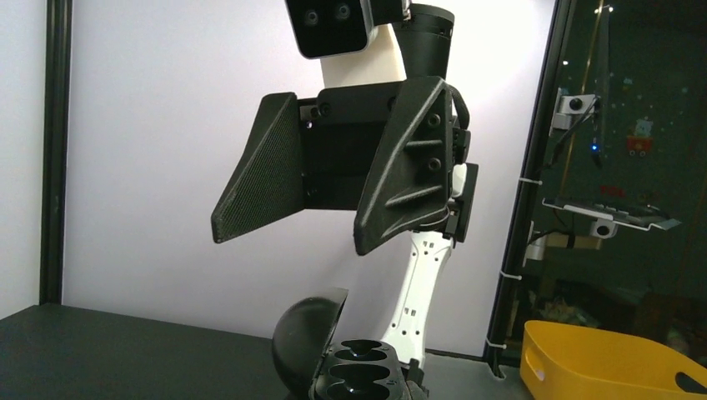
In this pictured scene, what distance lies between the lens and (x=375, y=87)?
192 mm

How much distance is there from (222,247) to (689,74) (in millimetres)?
2162

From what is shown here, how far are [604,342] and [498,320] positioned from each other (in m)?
0.222

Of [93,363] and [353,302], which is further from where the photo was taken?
[353,302]

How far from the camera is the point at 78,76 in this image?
770mm

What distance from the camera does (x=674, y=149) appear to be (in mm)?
1707

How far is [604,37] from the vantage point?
570mm

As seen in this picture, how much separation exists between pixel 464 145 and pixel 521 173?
19.65 inches

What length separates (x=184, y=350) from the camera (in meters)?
0.697

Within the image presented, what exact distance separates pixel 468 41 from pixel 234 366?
2.566 ft

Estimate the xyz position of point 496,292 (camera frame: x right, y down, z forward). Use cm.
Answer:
(30.9, 19.7, 80.0)

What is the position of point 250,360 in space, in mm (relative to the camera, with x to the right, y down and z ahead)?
(-204, 304, 695)

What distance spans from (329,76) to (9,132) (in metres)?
0.810

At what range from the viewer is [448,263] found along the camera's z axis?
79.6cm

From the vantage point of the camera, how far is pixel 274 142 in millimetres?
185

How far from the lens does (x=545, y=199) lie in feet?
2.381

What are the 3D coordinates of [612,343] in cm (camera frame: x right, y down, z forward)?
(54.2, 29.9, 76.1)

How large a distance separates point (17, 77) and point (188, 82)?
301 millimetres

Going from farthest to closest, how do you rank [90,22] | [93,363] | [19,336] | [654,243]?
[654,243], [90,22], [19,336], [93,363]

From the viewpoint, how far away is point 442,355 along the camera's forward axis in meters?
0.820

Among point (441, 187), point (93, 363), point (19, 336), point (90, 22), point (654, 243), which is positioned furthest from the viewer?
point (654, 243)

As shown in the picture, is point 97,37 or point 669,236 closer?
point 97,37

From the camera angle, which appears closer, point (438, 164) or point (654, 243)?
point (438, 164)
